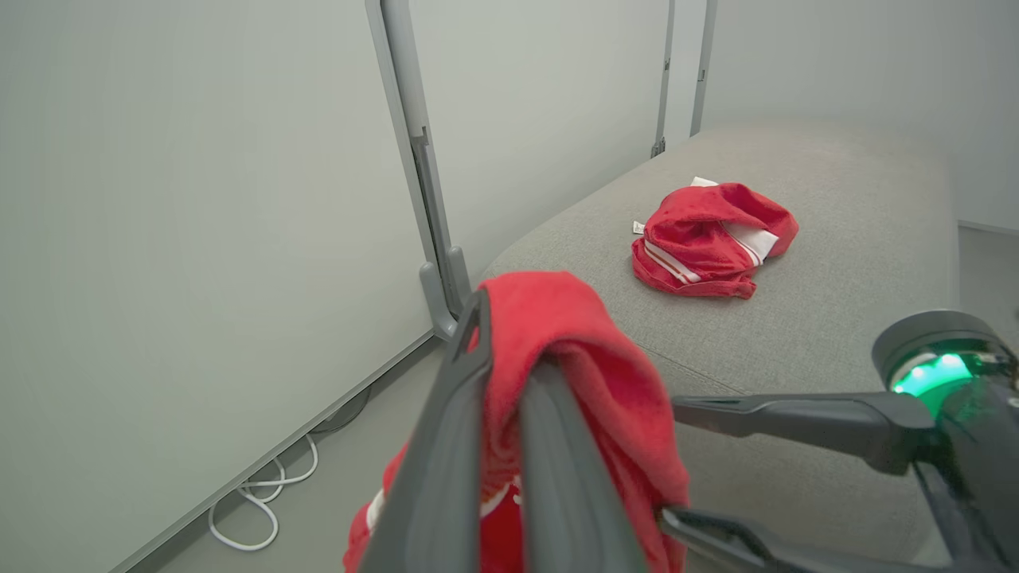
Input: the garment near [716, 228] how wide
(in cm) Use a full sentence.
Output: The width of the garment near [716, 228] is 12.3 centimeters.
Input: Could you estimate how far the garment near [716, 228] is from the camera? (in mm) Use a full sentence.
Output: From the lens, the garment near [716, 228] is about 433 millimeters away.
